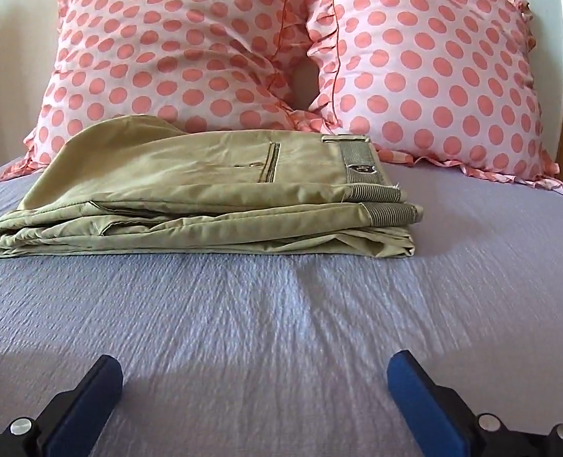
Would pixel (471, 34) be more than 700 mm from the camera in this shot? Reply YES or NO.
NO.

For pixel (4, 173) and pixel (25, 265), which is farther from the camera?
Pixel (4, 173) lies farther out.

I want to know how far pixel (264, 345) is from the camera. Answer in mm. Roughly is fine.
123 mm from the camera.

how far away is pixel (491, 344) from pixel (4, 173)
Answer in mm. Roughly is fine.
Best guess: 655 mm.

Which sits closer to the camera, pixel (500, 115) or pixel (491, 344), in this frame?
Pretty sure it's pixel (491, 344).

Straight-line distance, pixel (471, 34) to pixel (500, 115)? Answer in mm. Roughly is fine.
Close to 131 mm.

